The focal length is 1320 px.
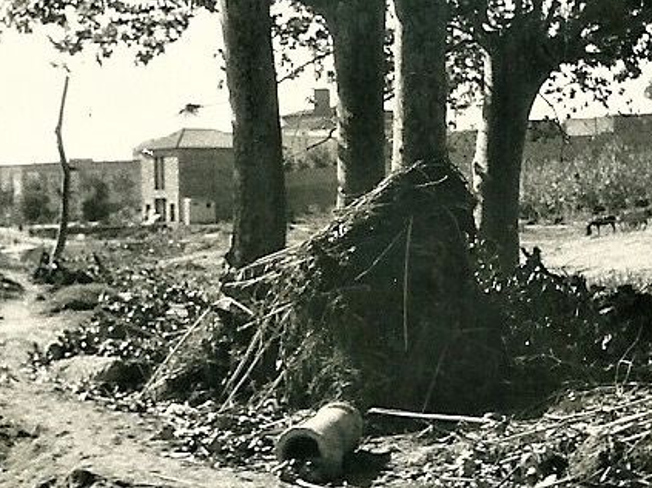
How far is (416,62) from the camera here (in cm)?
1250

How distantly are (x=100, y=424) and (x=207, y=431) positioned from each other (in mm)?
1425

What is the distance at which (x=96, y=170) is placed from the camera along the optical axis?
217 feet

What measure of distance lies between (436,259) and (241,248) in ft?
10.1

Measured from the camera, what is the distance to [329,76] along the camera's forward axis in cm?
2251

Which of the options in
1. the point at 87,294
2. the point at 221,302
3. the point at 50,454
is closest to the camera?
the point at 50,454

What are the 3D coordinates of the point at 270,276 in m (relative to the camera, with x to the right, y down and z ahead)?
(-0.52, 0.30, 12.38)

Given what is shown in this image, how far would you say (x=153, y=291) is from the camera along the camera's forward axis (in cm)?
2010

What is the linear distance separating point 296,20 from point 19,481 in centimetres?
1217

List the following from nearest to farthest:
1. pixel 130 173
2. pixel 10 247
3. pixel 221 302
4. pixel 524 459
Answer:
pixel 524 459 < pixel 221 302 < pixel 10 247 < pixel 130 173

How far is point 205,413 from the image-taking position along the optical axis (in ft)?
39.0

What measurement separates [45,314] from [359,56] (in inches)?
391

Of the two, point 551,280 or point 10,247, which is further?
point 10,247

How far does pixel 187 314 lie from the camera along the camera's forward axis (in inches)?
646

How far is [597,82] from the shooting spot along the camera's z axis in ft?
67.8

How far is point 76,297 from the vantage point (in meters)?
23.8

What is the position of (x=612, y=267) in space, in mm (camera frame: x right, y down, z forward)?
(5059, 408, 23172)

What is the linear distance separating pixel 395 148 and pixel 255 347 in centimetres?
233

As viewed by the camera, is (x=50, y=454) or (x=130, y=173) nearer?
(x=50, y=454)

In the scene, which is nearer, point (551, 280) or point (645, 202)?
point (551, 280)

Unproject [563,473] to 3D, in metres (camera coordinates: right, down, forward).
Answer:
(1.46, 1.42, 8.10)

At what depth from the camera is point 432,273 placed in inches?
452

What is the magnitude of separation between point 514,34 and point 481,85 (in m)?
2.86
